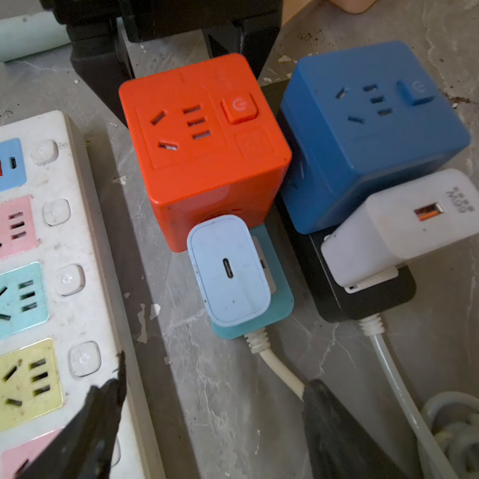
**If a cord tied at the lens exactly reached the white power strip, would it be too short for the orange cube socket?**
no

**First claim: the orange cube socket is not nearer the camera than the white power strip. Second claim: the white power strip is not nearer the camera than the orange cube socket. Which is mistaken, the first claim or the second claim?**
the first claim

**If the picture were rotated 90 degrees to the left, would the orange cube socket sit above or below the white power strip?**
above

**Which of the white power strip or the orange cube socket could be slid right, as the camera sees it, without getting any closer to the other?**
the orange cube socket

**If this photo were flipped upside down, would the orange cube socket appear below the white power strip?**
yes

